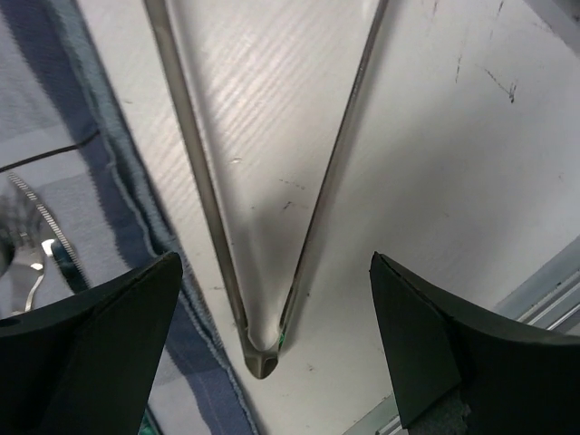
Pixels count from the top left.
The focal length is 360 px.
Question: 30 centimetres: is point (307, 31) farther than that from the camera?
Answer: no

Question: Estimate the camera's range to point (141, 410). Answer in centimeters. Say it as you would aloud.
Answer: eleven centimetres

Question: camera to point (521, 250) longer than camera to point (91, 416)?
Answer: yes

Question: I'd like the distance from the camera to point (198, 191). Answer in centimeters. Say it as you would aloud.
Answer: twenty centimetres

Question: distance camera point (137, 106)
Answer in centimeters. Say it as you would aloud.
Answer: nineteen centimetres

